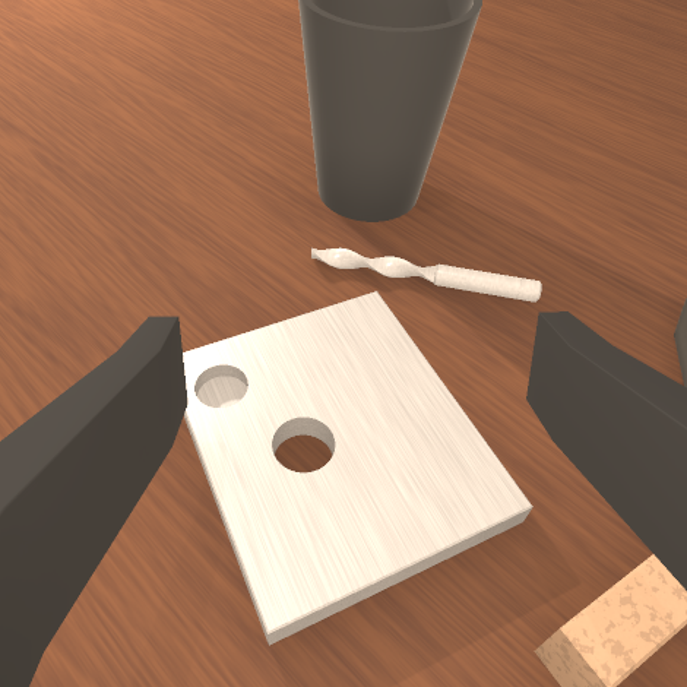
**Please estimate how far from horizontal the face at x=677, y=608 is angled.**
0 deg.

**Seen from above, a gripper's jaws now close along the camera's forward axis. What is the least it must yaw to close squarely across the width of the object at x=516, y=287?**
11 deg.

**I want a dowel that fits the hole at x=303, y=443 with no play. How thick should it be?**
1.9 cm.

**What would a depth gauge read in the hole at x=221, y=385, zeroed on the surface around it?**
0.6 cm.

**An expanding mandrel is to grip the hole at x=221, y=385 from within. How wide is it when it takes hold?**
1.7 cm.

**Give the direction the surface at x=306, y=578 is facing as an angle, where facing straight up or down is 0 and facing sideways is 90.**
0 deg.

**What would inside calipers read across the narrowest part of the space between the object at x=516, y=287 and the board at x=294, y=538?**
1.6 cm.

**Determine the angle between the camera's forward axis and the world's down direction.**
40 deg.

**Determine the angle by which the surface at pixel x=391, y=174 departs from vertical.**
7 deg.

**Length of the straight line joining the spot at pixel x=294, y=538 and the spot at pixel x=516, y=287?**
13.0 cm.

